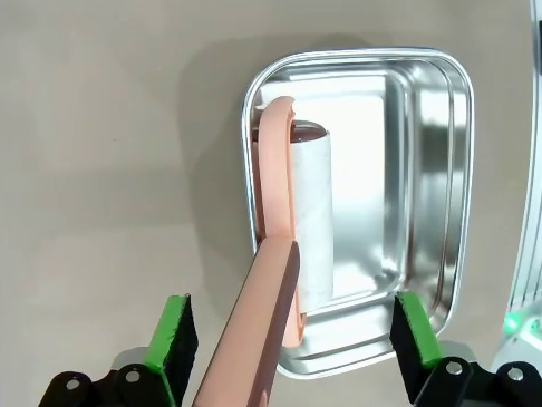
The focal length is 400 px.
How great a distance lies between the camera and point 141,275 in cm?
24.6

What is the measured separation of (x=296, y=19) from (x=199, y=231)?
0.140 m

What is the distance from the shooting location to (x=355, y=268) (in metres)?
0.281

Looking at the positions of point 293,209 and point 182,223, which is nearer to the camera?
point 293,209

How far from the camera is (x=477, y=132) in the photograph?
10.67 inches

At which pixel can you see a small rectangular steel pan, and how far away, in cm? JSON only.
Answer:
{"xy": [466, 146], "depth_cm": 20.6}

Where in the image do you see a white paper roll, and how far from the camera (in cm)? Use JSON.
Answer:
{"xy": [313, 207], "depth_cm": 20.4}

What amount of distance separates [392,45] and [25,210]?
25.0 cm

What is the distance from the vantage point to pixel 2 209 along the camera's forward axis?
0.695 ft

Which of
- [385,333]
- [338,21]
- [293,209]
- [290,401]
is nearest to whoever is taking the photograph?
[293,209]

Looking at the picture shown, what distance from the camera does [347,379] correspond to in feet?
1.042

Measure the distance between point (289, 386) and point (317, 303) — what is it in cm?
11.9

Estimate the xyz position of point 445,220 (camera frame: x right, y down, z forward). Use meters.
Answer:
(0.109, 0.011, 0.238)

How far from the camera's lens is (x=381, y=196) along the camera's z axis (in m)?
0.267

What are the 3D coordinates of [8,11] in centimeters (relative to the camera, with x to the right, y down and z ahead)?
(-15.1, -10.8, 17.9)

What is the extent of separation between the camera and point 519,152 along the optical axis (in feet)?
0.942

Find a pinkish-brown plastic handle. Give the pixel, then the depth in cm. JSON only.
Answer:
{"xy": [269, 270], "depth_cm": 16.1}

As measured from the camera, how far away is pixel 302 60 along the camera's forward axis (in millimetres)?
176

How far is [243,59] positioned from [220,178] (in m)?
0.071

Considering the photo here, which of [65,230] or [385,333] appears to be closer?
[65,230]
